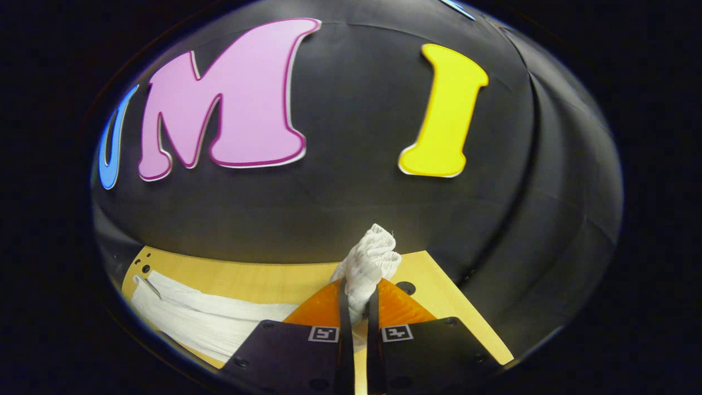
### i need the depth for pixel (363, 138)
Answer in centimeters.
35.2

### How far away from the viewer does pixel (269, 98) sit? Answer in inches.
9.8

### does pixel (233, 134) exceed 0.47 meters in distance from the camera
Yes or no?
no

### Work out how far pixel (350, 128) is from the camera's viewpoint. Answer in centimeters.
33.4

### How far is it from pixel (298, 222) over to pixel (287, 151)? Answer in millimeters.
206

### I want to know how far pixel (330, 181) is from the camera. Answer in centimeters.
38.8

